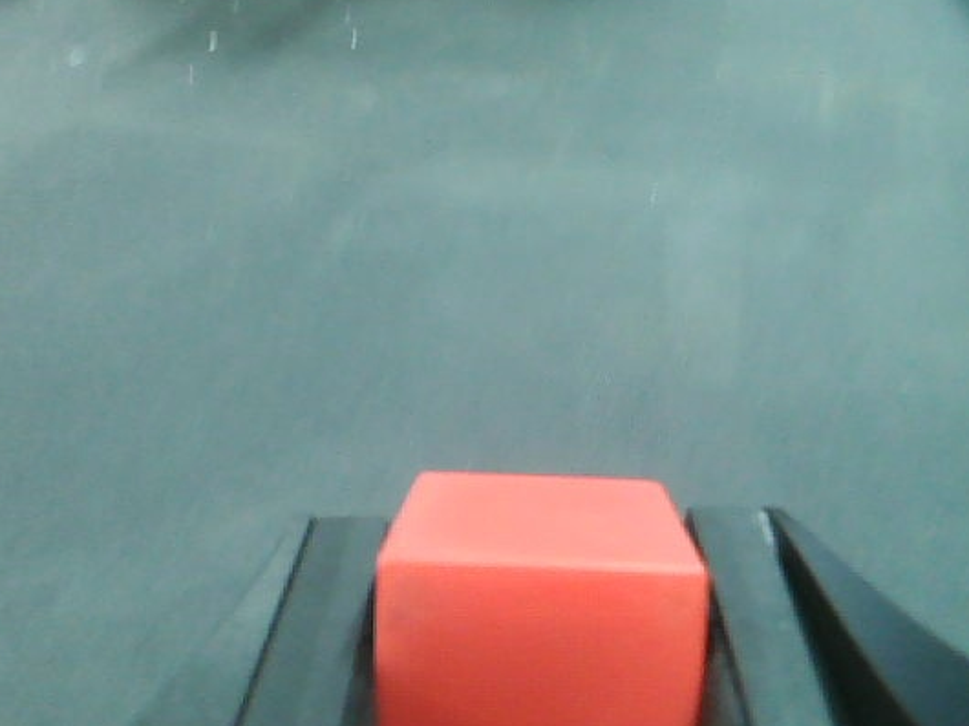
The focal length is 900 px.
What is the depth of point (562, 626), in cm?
9.4
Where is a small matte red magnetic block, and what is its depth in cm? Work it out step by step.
Pixel: (545, 598)
Edge pixels: (375, 634), (704, 634)
Span in the image = 704 - 375 = 329 px
Actual span ≈ 3.4 cm
Depth = focal length × actual span / span in the image = 900 × 3.4 / 329 = 9.3 cm
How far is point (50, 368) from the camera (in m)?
0.543
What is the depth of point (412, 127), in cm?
76.3
